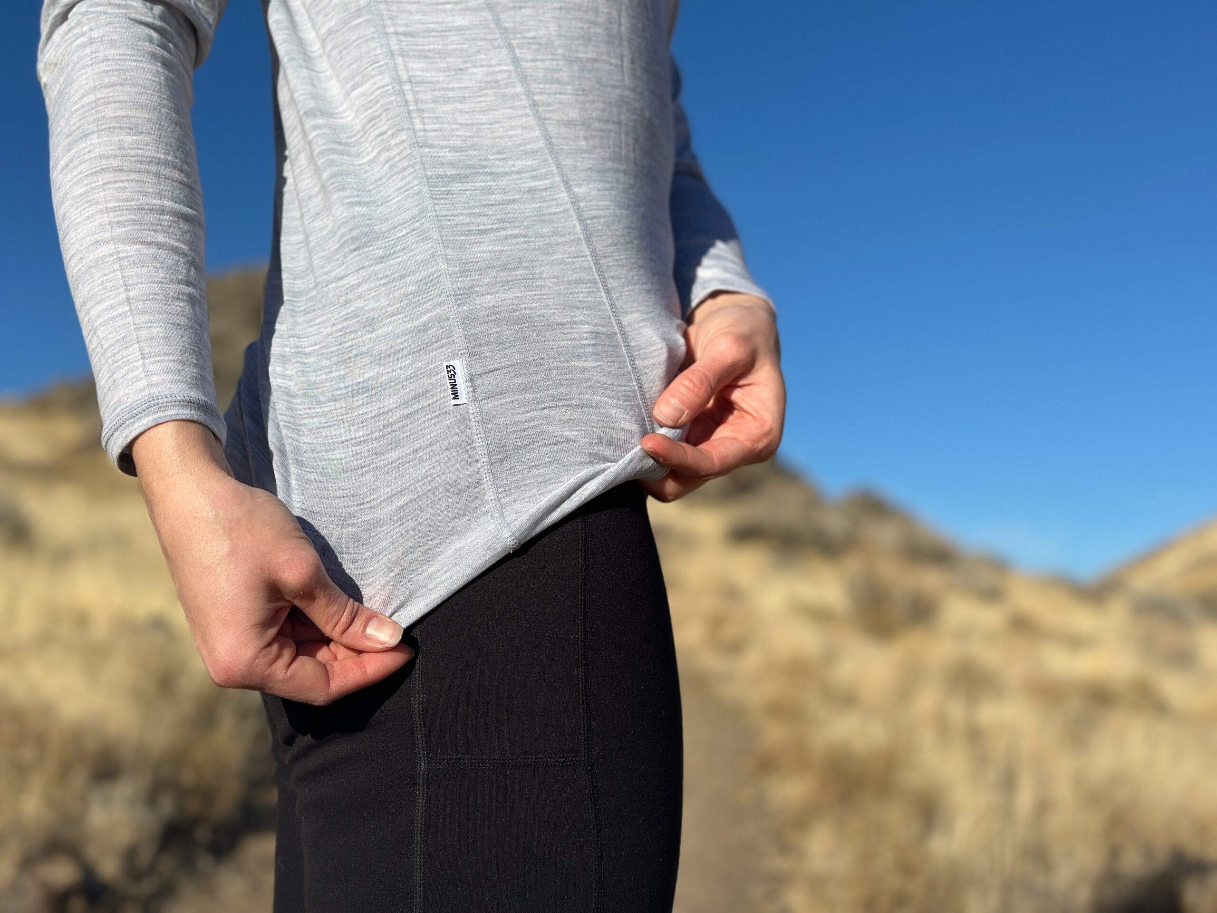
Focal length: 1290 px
- Please tell me the depth of the shirt sleeve cuff at pixel (x=152, y=416) as seen from the camera. I need it in centimeters. Number only.
= 80.5
- Please tell me the depth of the spot at pixel (x=285, y=22) as seen from the camera. I need it in centimeters. Number only.
= 98.7
- Please tell me the depth of the spot at pixel (x=392, y=334) as seen from the camera. I need it in centimeters. Number only.
= 86.2
